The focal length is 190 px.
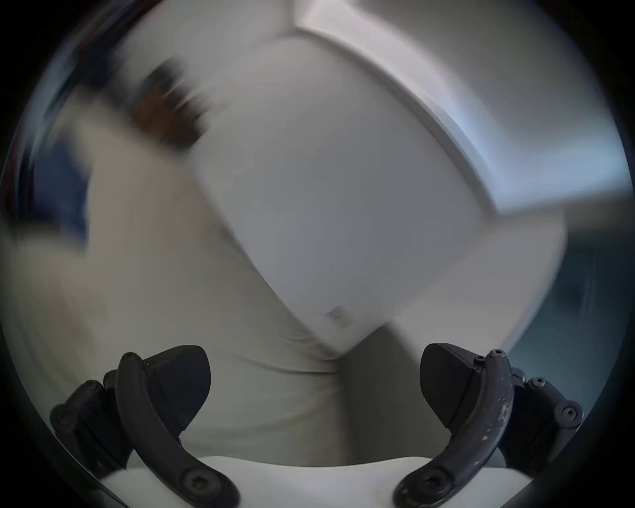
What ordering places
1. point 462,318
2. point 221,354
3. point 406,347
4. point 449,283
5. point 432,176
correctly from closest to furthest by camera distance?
point 221,354, point 462,318, point 406,347, point 449,283, point 432,176

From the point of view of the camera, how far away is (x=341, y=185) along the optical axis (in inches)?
50.47

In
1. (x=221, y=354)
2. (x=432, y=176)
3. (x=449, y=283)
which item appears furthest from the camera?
(x=432, y=176)

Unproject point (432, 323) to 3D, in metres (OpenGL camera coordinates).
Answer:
(0.673, -0.404, -0.916)

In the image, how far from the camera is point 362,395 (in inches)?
31.38

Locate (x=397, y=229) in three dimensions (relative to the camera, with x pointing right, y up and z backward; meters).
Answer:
(0.573, 0.179, -1.269)

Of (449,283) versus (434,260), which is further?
(434,260)

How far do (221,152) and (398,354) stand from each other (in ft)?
6.377

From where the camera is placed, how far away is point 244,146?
1303 millimetres

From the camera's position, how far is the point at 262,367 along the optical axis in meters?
0.638

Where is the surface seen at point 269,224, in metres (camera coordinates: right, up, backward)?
(-0.349, 0.216, -1.320)

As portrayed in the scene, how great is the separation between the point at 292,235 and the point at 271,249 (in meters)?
0.183

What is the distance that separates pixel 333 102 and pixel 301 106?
0.273 meters

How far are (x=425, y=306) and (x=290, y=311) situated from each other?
3.095 feet

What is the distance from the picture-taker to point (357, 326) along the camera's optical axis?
131.1cm

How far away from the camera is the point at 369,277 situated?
129.4cm

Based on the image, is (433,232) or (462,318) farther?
(433,232)

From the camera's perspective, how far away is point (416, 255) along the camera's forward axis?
4.158 ft

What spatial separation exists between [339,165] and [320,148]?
201 mm

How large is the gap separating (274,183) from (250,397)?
51.10 inches

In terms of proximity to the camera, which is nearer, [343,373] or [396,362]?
[396,362]

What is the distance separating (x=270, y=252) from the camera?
4.360 feet

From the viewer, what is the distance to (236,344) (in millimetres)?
639
